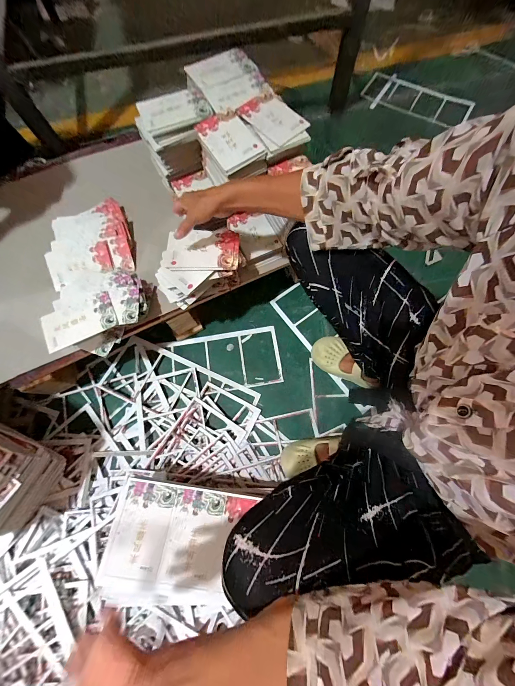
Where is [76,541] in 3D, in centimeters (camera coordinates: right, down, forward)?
(-36.8, 40.3, 51.4)

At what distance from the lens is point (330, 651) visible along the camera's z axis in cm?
19.8

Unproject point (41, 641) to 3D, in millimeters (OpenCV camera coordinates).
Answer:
(-394, 545, 461)

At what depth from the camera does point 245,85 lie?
55.9cm

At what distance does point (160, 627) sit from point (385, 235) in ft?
2.541

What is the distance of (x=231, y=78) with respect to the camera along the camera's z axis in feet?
1.859

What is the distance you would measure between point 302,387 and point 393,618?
48.2cm

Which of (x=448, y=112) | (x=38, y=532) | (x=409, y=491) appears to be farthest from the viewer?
(x=448, y=112)

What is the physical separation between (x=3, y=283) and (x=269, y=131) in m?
0.743

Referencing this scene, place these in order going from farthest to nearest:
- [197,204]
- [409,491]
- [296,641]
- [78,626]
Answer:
[78,626] → [197,204] → [409,491] → [296,641]

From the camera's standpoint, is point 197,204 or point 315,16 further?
point 315,16

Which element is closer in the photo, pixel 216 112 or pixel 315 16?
pixel 216 112

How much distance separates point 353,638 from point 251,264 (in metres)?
0.577

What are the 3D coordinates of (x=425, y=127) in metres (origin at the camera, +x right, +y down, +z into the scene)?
(0.631, -0.813, 0.954)

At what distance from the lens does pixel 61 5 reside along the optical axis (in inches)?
42.54

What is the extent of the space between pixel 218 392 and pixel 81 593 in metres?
0.459

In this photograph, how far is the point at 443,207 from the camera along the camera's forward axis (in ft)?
0.764

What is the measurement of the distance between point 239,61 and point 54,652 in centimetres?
124.0

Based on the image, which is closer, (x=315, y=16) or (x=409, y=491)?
(x=409, y=491)

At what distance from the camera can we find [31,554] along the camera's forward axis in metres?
0.509

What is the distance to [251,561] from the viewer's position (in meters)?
0.260

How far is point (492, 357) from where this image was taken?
0.680 ft

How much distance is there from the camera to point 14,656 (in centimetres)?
45.7
